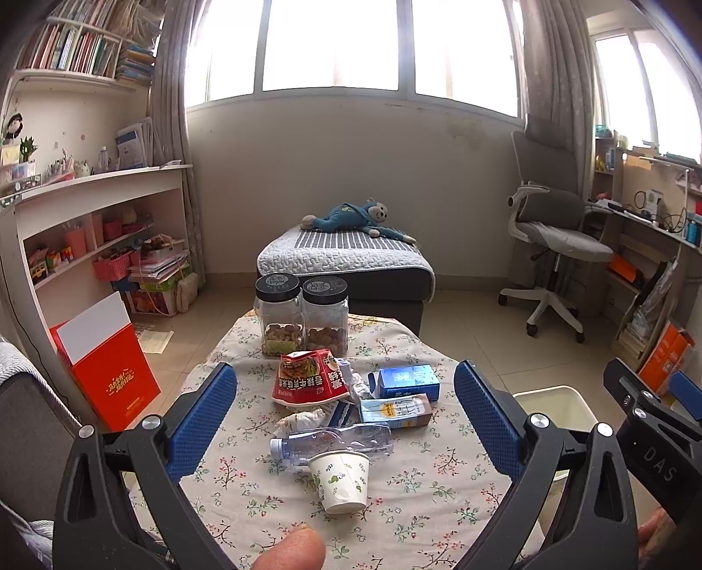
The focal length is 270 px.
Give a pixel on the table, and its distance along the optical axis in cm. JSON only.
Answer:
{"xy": [421, 490], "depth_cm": 29.3}

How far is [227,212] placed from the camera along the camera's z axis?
1335 millimetres

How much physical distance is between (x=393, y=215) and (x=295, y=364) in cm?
112.8

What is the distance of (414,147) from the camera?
1215 millimetres

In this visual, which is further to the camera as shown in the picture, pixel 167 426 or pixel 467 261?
pixel 467 261

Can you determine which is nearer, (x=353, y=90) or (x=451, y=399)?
(x=451, y=399)

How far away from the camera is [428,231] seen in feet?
4.60

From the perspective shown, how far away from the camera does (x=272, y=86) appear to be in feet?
3.56

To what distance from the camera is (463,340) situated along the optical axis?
3.493ft

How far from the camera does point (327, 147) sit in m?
1.22

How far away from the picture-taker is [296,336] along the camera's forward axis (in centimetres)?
56.4

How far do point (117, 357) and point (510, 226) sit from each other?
1776 mm

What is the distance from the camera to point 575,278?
1220 mm

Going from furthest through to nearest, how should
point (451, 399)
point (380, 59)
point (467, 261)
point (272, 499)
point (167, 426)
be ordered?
point (467, 261)
point (380, 59)
point (451, 399)
point (272, 499)
point (167, 426)

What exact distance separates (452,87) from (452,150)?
1.261 ft

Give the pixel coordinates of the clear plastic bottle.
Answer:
(333, 441)

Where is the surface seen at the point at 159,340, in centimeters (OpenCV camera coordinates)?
(-83.3, 22.4, 98.6)

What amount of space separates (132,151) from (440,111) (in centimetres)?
162.6

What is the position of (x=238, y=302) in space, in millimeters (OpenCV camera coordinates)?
(-556, 64, 1326)
